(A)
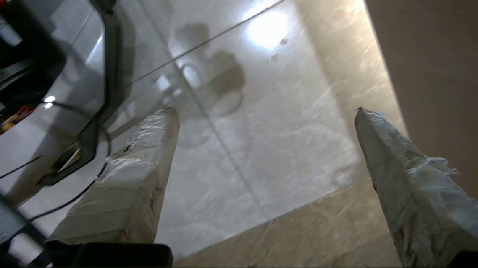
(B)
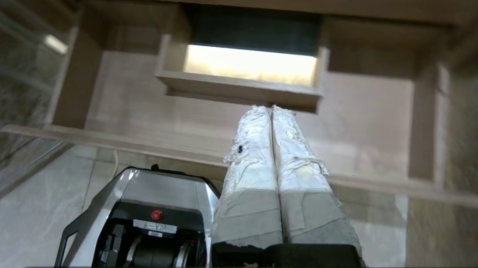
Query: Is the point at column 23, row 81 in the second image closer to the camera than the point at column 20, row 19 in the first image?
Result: No
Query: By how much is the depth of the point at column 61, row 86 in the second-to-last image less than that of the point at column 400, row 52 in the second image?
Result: 250 millimetres
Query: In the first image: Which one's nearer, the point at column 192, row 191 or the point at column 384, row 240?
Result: The point at column 384, row 240
